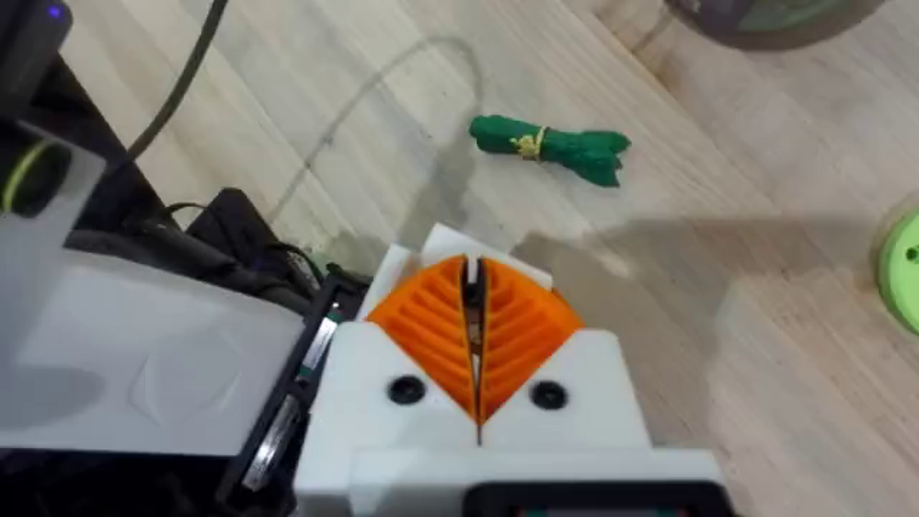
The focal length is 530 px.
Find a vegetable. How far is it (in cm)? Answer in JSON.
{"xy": [553, 144], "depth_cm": 33.7}
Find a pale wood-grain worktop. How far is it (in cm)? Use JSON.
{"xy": [718, 331], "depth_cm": 33.1}
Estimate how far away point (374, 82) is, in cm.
40.0
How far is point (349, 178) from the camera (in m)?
0.409
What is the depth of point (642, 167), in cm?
34.2
